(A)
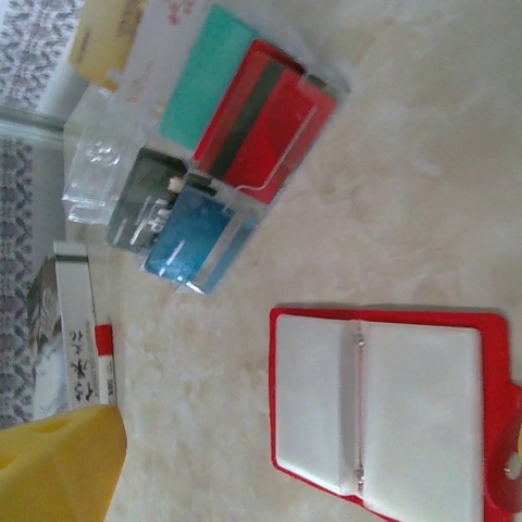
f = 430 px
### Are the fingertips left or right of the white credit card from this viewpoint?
Right

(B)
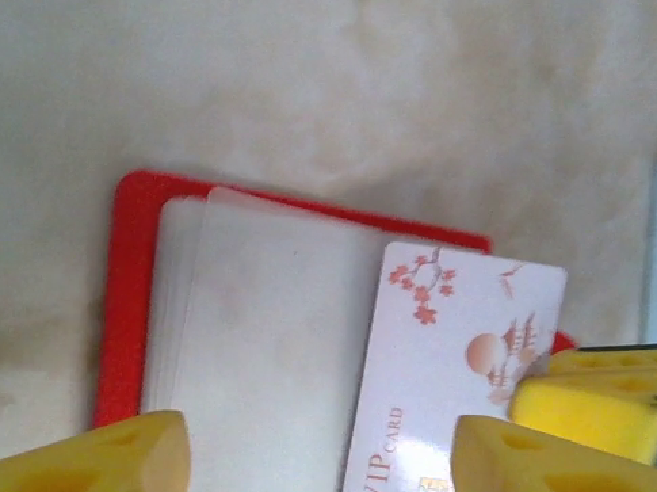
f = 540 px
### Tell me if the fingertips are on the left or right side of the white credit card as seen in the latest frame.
Left

